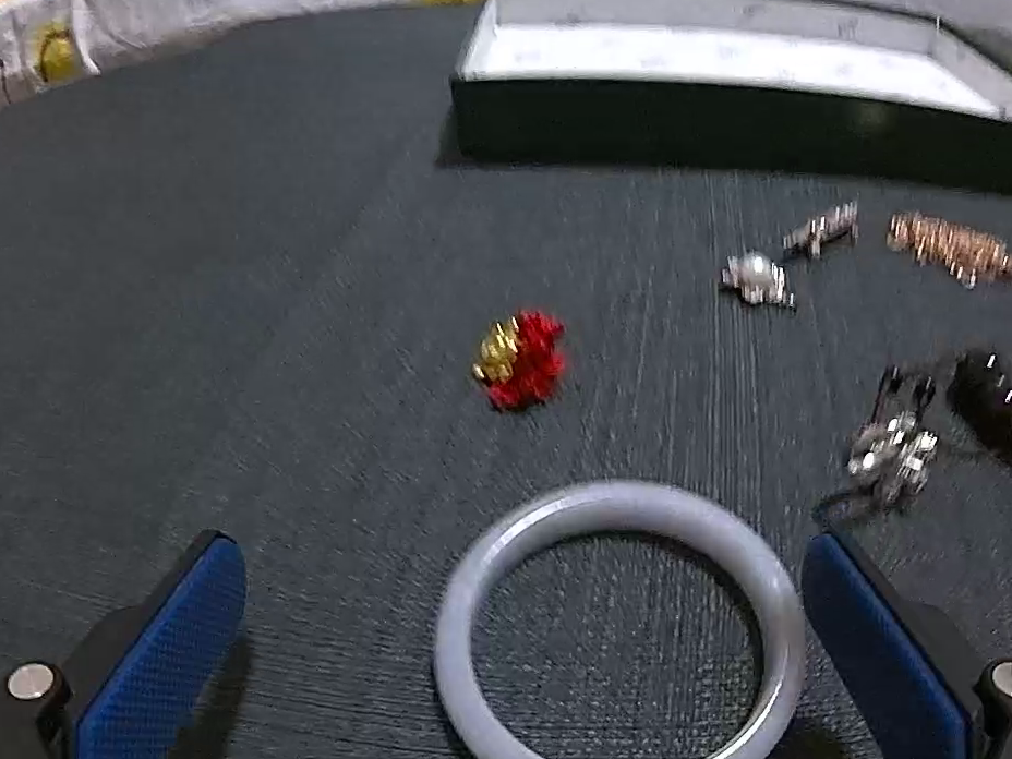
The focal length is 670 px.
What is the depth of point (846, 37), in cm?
39.8
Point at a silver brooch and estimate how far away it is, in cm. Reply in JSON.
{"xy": [758, 282], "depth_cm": 19.2}
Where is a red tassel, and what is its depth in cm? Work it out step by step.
Pixel: (534, 376)
Opposite edges: (513, 409), (550, 316)
Span in the image = sqrt((550 - 513)^2 + (409 - 316)^2) = 100 px
Actual span: about 2.5 cm
Distance = focal length * actual span / span in the image = 670 * 2.5 / 100 = 16.8 cm
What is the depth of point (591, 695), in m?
0.110
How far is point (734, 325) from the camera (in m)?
0.185
